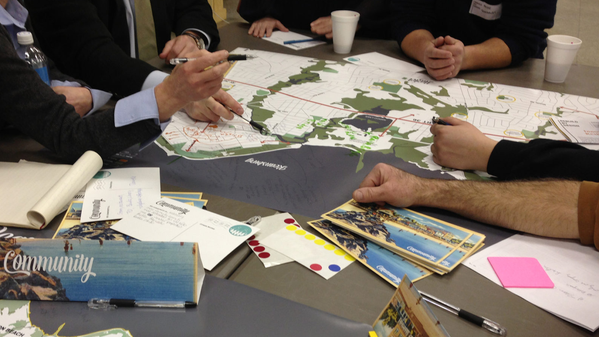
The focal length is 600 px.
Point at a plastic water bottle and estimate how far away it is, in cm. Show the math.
Position in the image: (33, 55)
Opposite edges: (19, 32), (50, 84)
Span in pixels = √((50 - 19)² + (84 - 32)²) = 61 px
Real span ≈ 11.5 cm
Distance from the camera = focal length · real span / span in pixels = 600 · 11.5 / 61 = 113.1 cm
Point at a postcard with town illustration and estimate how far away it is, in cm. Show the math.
Position in the image: (409, 234)
Opposite edges: (323, 214), (471, 252)
Span in pixels = √((471 - 323)² + (252 - 214)²) = 153 px
Real span ≈ 22.1 cm
Distance from the camera = focal length · real span / span in pixels = 600 · 22.1 / 153 = 86.7 cm
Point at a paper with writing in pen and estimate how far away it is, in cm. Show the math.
Position in the image: (187, 229)
Opposite edges: (121, 219), (251, 235)
Span in pixels = √((251 - 121)² + (235 - 219)²) = 131 px
Real span ≈ 18.9 cm
Distance from the camera = focal length · real span / span in pixels = 600 · 18.9 / 131 = 86.6 cm
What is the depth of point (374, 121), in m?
1.189
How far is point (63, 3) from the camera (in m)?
1.290
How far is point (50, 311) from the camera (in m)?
0.750
